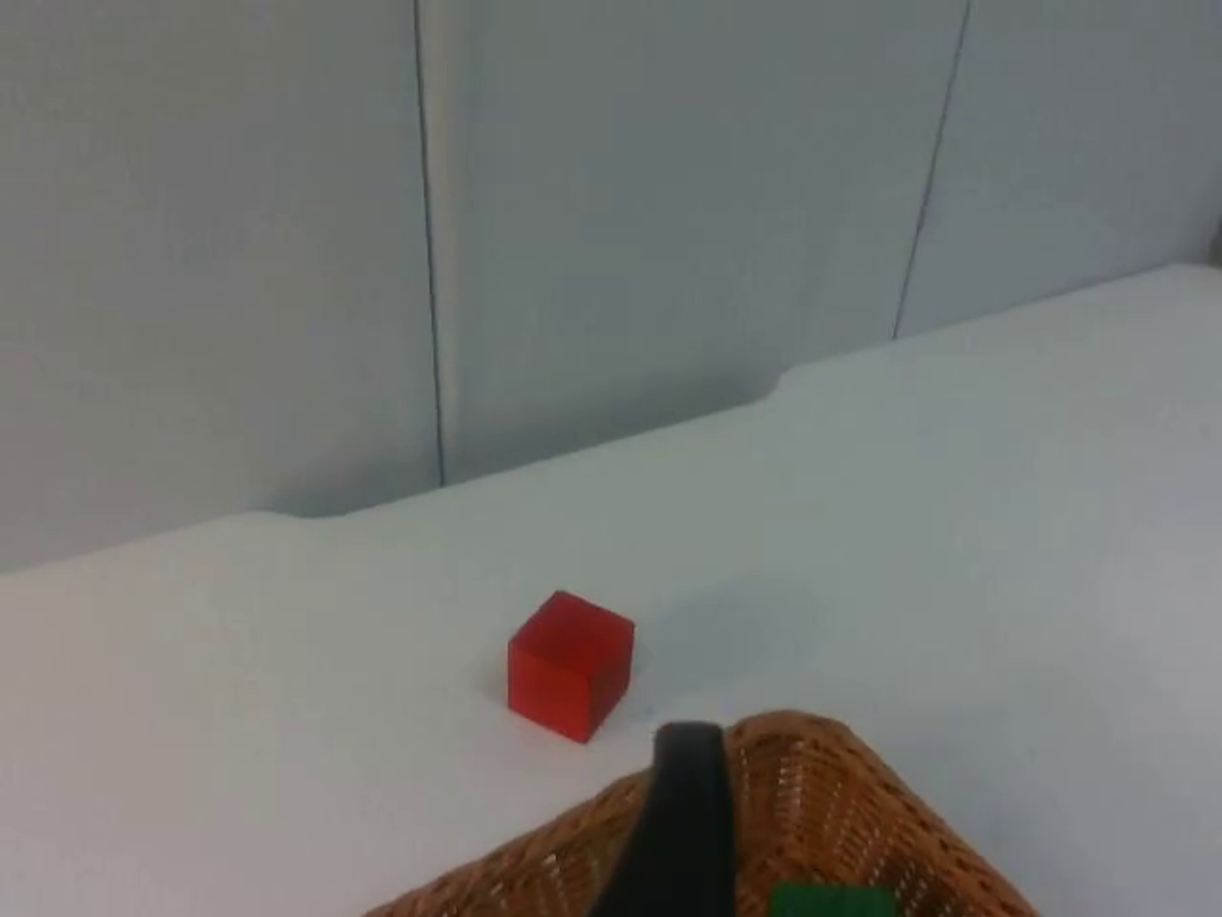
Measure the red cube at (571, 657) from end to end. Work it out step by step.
Actual size ≈ 6.7 cm
Opposite edges: (539, 723), (597, 606)
Size in the image = sqrt((597 - 539)^2 + (723 - 606)^2) = 131 px
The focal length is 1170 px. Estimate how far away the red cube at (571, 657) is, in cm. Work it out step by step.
Distance = focal length * actual size / size in the image = 1170 * 6.7 / 131 = 59.8 cm
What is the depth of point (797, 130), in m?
0.800
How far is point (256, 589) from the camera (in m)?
0.686
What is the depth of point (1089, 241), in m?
1.047
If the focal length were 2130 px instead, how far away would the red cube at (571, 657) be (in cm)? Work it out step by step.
Distance = focal length * actual size / size in the image = 2130 * 6.7 / 131 = 108.9 cm
